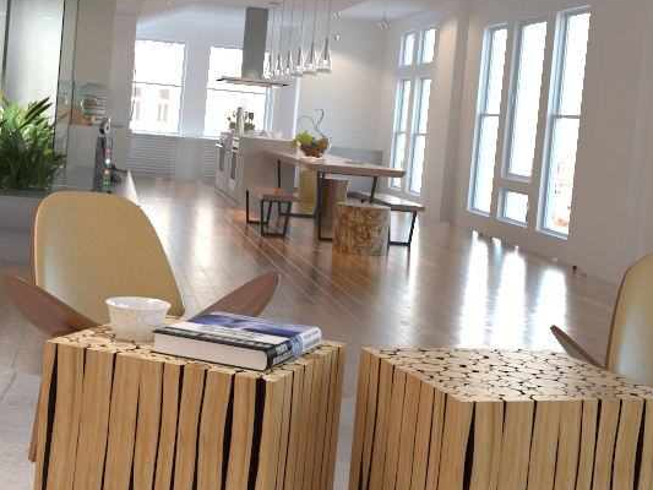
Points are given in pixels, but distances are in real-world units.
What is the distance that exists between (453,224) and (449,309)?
6399mm

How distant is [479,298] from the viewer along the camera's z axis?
23.8 ft

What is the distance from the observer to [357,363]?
492 cm

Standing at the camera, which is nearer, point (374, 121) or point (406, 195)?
point (406, 195)

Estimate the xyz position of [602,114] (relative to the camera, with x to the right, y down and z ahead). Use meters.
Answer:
(2.30, -1.09, 9.08)

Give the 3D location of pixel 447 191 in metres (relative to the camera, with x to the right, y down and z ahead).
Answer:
(1.47, -0.65, 13.22)

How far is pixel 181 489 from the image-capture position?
2.33 m

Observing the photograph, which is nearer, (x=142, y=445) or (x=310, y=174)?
(x=142, y=445)

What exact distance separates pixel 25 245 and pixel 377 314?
2.34m

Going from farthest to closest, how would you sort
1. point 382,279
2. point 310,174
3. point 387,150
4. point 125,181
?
1. point 387,150
2. point 310,174
3. point 125,181
4. point 382,279

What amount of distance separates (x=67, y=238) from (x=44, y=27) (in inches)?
353

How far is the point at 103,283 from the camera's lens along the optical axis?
376cm

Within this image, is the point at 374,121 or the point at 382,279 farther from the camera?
the point at 374,121

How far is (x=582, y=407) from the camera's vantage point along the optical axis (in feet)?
7.72

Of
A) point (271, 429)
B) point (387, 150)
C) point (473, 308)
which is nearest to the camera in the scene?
point (271, 429)

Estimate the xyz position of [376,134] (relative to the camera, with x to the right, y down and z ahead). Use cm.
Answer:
(79, -174, 1697)

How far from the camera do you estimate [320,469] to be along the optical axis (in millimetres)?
2627

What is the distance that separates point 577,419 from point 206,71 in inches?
591

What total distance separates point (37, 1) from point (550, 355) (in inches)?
411

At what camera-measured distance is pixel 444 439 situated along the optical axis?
2293 mm

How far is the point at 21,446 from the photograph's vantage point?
10.7 ft

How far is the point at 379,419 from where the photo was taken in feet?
8.43

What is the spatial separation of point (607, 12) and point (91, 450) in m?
7.66
